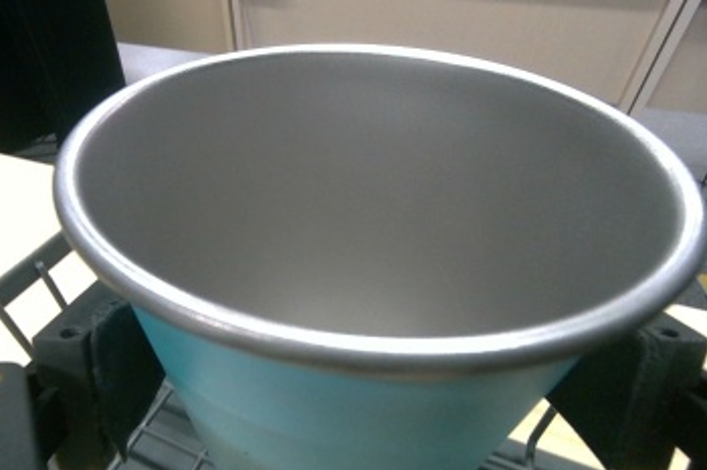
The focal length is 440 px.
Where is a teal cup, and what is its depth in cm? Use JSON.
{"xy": [330, 402], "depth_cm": 4.7}
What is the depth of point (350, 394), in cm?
4.5
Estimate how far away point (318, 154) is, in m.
0.117
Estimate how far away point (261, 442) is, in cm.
6.1
